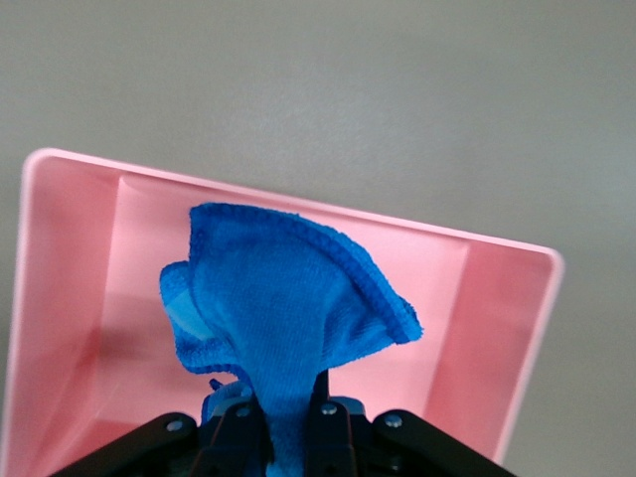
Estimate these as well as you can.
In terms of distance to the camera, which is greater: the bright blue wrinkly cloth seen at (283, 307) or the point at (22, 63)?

point at (22, 63)

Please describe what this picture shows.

A black robotic gripper holds a blue cloth over a pink bin that rests on a plain grey surface.

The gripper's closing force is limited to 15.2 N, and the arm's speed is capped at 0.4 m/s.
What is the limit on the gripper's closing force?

The closing force is limited to 15.2 N.

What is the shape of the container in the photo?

The container is rectangular with rounded corners.

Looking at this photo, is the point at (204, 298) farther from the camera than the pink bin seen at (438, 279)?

no

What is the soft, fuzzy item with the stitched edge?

It is a cloth.

